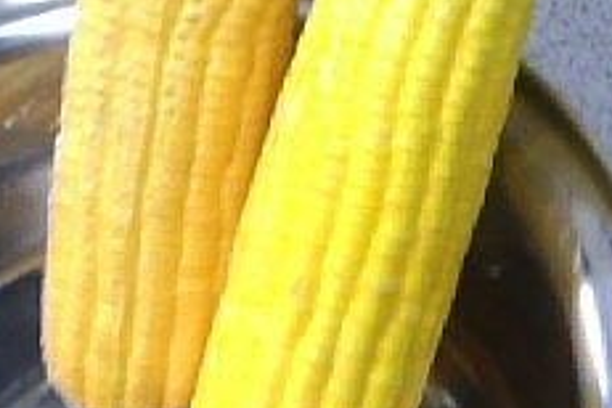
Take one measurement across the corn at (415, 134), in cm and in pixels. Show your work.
Actual size ≈ 4.4 cm
Endpoints: (282, 93), (490, 157)
Size in pixels = sqrt((490 - 282)^2 + (157 - 93)^2) = 218 px
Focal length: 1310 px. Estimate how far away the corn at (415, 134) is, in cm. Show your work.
Depth = focal length * actual size / size in pixels = 1310 * 4.4 / 218 = 26.4 cm
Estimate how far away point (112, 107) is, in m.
0.276
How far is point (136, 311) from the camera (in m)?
0.296
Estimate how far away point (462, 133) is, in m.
0.254
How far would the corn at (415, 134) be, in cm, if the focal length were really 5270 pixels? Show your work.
Depth = focal length * actual size / size in pixels = 5270 * 4.4 / 218 = 106.4 cm
